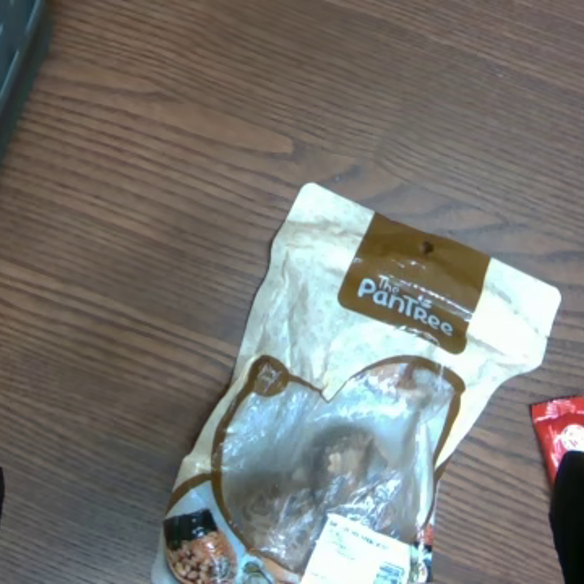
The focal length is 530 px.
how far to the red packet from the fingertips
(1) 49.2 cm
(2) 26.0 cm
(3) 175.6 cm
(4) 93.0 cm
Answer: (2)
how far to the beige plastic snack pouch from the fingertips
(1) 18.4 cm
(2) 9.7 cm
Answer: (1)
